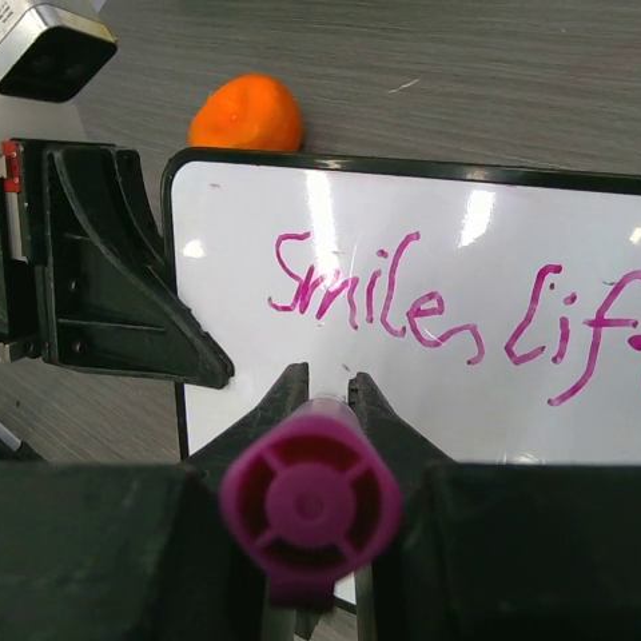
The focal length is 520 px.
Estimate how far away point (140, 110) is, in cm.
49.5
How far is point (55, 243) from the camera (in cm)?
22.3
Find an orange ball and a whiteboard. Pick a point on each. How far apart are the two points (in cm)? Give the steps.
Orange ball: pixel (253, 112), depth ≈ 36.1 cm
Whiteboard: pixel (546, 323), depth ≈ 17.2 cm
Offset in the image plane ≈ 19.3 cm
Depth offset = 36.1 - 17.2 = 18.9 cm
Straight-line distance = sqrt(offset in the image plane^2 + depth offset^2) = sqrt(19.3^2 + 18.9^2) = 27.0 cm
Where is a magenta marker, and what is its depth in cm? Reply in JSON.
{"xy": [310, 497], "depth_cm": 5.3}
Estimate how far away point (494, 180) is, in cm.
16.7
